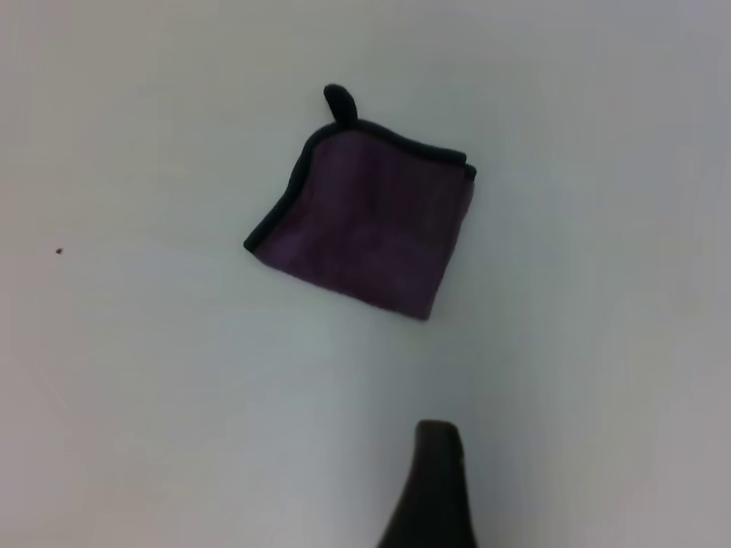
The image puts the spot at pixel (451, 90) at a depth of 0.503 m.
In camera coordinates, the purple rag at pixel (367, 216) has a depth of 0.460 m.
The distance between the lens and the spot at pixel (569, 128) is 0.497 m.
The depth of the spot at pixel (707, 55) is 0.516 m.
